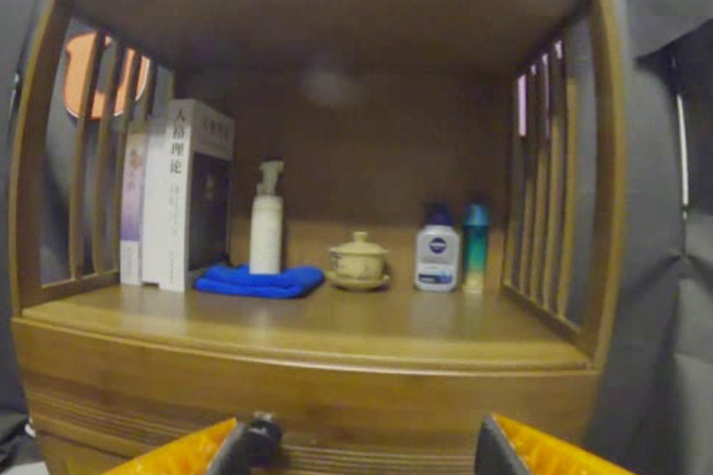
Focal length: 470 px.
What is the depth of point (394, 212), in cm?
83.9
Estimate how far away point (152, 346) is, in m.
0.365
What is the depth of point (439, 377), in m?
0.341
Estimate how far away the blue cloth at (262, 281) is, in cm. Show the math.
True span ≈ 17.6 cm
Edges: (197, 280), (321, 282)
Apparent span = √((321 - 197)² + (282 - 280)²) = 124 px
Distance = focal length × true span / apparent span = 470 × 17.6 / 124 = 66.7 cm
